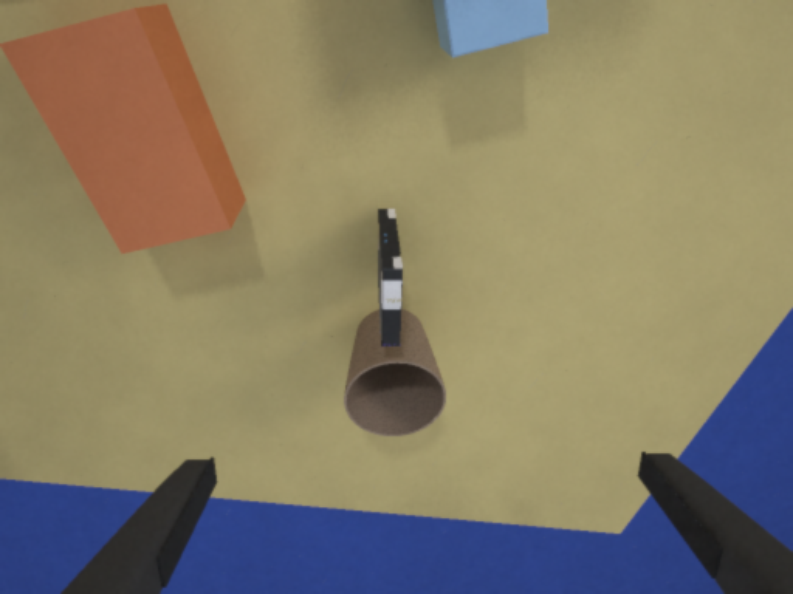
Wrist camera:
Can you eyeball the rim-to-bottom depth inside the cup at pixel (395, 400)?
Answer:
approx. 5 centimetres
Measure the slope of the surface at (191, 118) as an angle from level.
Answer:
approx. 89°
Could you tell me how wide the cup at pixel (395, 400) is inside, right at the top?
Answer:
approx. 5 centimetres
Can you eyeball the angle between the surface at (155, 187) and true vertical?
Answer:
approx. 90°
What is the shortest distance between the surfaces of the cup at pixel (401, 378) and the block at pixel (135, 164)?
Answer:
approx. 9 centimetres
